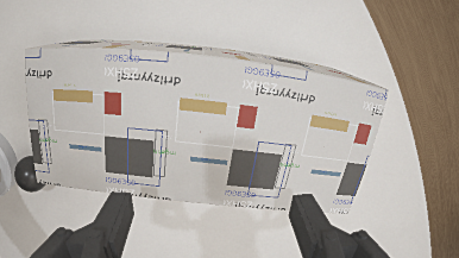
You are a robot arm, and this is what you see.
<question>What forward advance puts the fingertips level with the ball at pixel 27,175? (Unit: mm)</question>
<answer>roughly 106mm</answer>
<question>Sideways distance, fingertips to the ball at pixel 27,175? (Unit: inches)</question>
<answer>left 7.2in</answer>
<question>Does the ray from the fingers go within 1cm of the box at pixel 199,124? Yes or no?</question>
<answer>no</answer>
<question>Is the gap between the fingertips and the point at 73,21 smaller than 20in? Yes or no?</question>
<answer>yes</answer>
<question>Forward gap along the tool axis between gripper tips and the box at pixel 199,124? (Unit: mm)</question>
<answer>roughly 48mm</answer>
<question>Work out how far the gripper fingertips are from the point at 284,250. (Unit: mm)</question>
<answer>roughly 244mm</answer>
